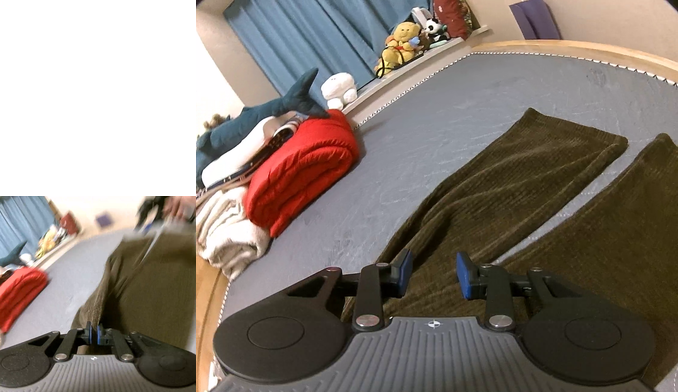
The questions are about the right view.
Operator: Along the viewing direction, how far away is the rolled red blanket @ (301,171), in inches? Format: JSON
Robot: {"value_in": 29.0}
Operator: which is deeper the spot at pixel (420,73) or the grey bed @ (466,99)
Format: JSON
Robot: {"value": "spot at pixel (420,73)"}
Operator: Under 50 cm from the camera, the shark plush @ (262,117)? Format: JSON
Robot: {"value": false}
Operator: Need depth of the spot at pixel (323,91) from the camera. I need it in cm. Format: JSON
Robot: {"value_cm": 112.4}
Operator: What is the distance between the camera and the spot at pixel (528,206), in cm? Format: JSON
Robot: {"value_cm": 29.8}
